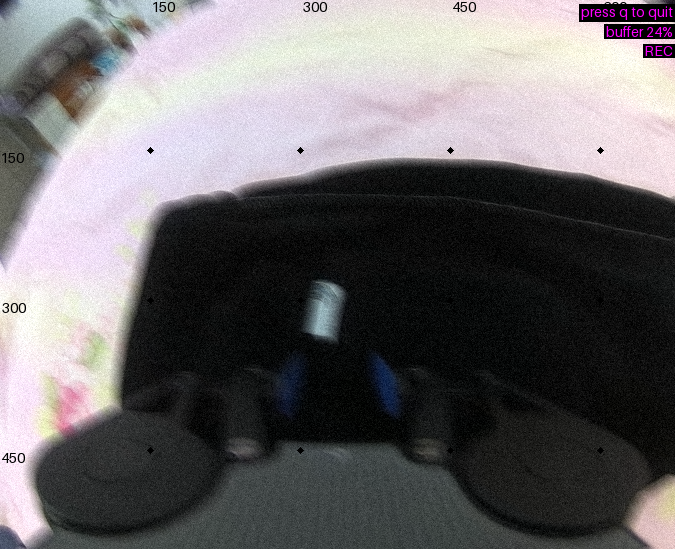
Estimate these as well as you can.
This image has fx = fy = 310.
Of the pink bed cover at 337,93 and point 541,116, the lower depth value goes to point 541,116.
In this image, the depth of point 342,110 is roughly 0.288m.
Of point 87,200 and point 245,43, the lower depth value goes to point 87,200.
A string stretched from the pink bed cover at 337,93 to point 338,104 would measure 0.022m.
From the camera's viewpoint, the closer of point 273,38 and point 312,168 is point 312,168.
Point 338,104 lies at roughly 0.293m from the camera.
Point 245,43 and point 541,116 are 0.469m apart.
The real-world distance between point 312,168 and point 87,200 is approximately 0.333m.
